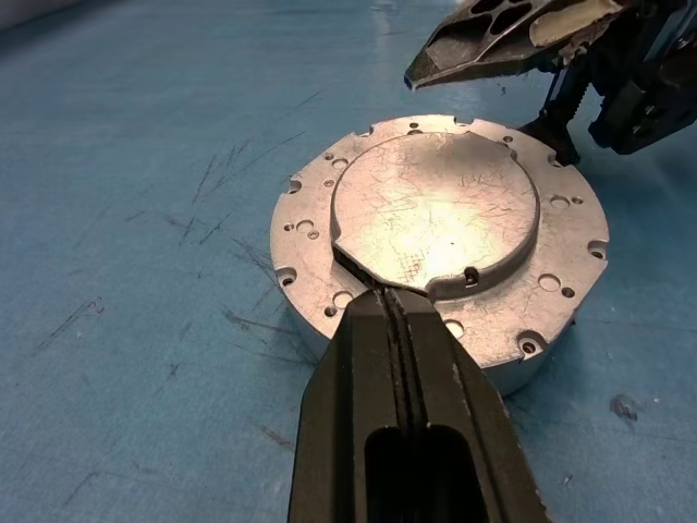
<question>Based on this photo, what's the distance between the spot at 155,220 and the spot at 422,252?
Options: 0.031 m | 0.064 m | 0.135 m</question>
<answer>0.135 m</answer>
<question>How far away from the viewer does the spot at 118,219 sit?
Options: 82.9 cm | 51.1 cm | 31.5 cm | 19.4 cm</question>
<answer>19.4 cm</answer>
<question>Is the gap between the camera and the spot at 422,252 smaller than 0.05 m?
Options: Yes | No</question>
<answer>No</answer>
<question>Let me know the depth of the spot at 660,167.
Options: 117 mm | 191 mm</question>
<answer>191 mm</answer>
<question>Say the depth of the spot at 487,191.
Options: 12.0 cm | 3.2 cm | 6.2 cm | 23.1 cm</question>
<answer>12.0 cm</answer>
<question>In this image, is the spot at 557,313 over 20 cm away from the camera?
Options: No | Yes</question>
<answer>No</answer>
